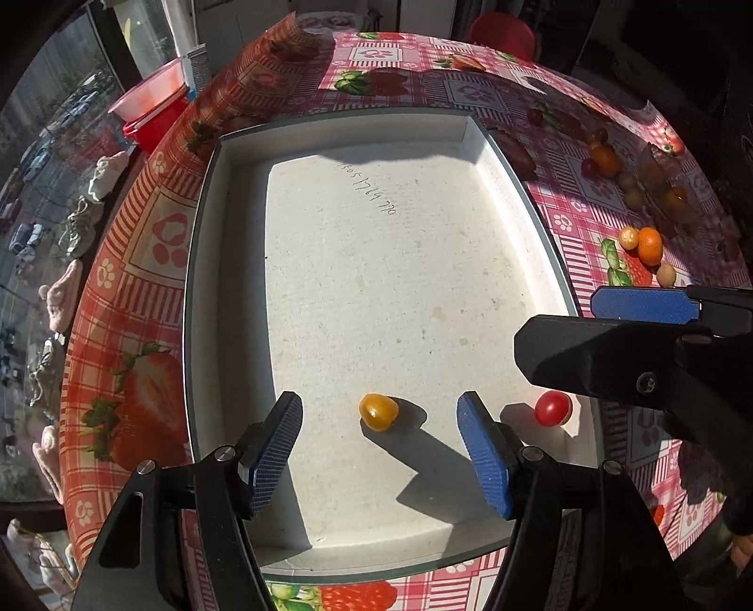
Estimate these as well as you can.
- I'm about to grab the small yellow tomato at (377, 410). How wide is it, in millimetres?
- approx. 19 millimetres
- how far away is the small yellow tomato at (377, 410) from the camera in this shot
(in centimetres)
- approx. 13.6 centimetres
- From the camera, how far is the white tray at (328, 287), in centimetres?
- approx. 16.9 centimetres
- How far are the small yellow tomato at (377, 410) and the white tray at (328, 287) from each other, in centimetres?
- approx. 7.7 centimetres
